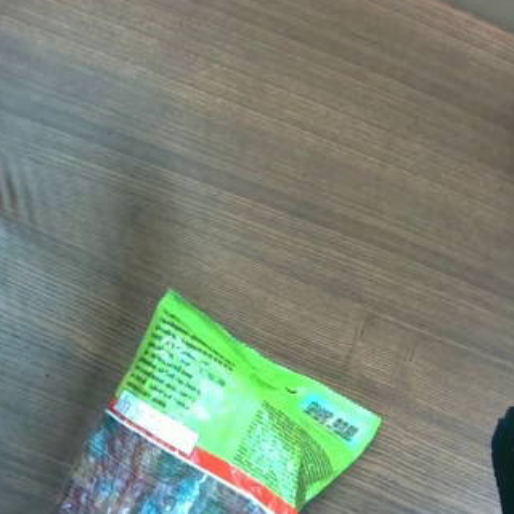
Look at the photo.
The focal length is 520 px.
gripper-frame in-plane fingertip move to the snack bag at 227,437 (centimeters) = 0.4 to the left / 13.2 down
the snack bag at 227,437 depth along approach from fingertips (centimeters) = 13.0
